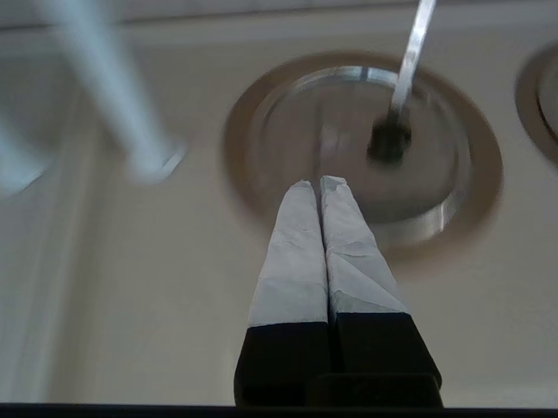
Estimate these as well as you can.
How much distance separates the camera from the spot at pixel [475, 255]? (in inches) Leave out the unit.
14.2
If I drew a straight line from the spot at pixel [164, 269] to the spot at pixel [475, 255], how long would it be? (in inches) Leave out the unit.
11.8
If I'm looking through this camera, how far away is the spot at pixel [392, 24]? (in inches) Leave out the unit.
20.3
